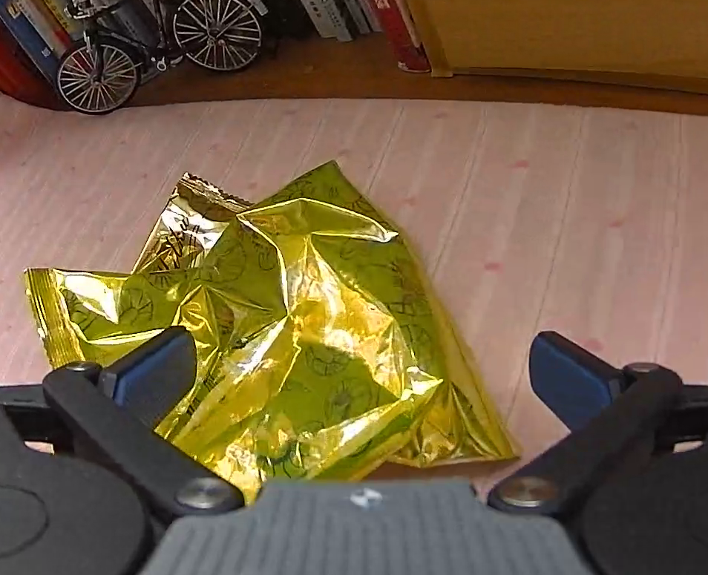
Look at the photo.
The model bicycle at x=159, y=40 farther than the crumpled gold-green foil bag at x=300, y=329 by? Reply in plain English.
It's 15.6 centimeters farther away.
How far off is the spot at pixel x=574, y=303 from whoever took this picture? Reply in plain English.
It's about 18.2 centimeters away.
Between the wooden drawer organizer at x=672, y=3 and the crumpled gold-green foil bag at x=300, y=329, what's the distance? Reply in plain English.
The distance is about 18.5 centimeters.
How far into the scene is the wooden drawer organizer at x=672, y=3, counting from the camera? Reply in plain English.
Its depth is about 16.8 centimeters.
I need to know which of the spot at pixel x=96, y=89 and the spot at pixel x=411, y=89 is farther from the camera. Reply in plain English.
It would be the spot at pixel x=96, y=89.
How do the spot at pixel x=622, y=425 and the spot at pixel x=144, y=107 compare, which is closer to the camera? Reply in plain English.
The spot at pixel x=622, y=425 is the nearer one.
